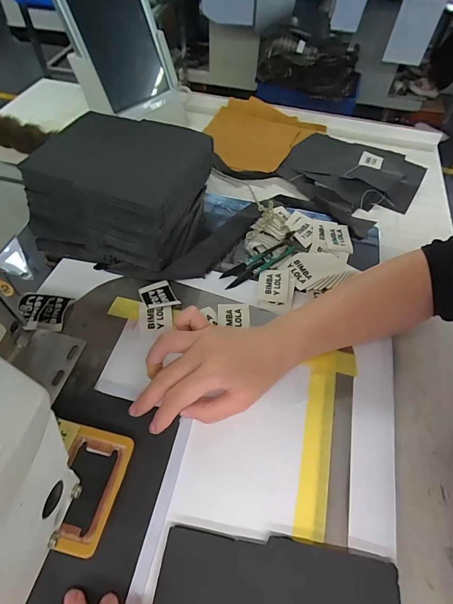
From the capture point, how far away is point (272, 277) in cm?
40.6

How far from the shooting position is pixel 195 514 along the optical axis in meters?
0.27

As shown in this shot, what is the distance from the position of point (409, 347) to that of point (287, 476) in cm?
20.3

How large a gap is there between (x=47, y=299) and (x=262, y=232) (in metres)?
0.27

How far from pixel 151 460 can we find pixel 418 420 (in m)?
0.26

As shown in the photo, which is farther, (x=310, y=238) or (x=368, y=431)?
(x=310, y=238)

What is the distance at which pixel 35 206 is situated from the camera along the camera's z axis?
0.39 meters

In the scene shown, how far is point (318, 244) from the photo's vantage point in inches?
17.38

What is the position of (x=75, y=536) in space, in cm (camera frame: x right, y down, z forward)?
(-10.7, 16.7, 24.4)

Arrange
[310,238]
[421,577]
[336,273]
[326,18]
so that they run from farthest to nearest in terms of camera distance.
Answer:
[326,18] > [310,238] > [336,273] > [421,577]

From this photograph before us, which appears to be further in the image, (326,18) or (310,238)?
(326,18)

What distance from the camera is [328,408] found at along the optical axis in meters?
0.32

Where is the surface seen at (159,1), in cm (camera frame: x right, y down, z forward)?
(-33.5, -149.5, 171.1)

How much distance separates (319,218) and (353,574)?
39.5 centimetres

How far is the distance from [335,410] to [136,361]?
0.648 feet

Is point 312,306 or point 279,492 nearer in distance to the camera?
point 279,492

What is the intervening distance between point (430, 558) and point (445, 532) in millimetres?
26

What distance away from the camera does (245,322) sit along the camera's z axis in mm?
369

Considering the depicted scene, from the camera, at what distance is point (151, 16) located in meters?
0.51

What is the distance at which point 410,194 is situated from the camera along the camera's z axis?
1.815 ft

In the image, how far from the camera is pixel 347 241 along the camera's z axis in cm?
45.7

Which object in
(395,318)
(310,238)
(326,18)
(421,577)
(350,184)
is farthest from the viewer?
(326,18)

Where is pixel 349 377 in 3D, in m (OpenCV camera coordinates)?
(0.122, 0.076, 0.343)
